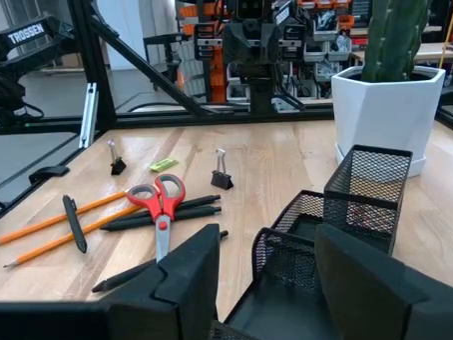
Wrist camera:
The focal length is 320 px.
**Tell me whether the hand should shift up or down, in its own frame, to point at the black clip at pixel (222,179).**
down

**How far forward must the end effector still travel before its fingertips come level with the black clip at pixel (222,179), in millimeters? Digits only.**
343

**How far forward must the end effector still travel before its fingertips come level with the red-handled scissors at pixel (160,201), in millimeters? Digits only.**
274

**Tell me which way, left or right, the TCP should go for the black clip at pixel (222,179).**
left

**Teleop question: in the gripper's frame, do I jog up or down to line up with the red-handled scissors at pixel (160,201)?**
down

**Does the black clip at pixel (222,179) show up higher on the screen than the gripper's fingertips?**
yes

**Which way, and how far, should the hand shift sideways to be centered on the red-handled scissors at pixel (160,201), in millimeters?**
left 106

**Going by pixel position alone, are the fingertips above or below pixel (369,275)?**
above

